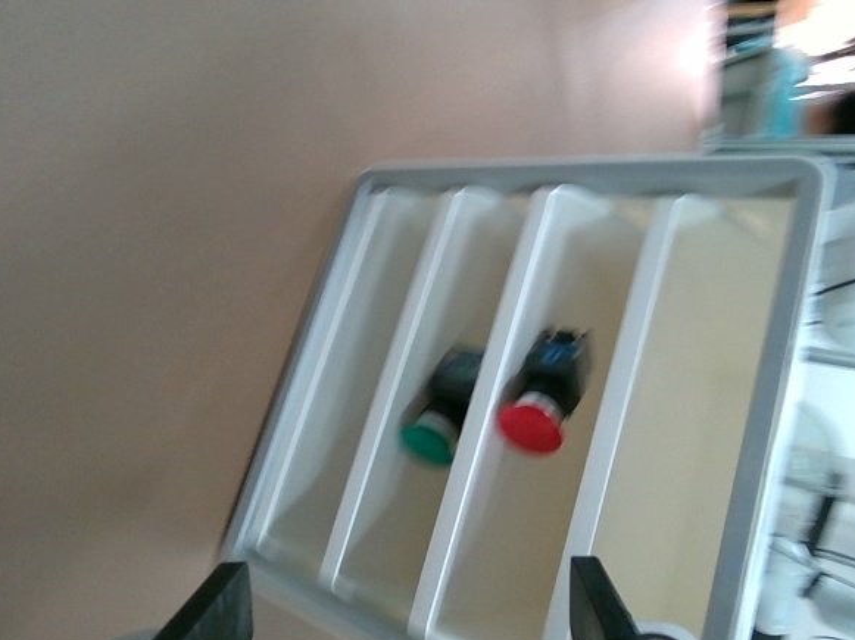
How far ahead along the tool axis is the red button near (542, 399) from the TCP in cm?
15.1 cm
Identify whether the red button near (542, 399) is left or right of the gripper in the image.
Right
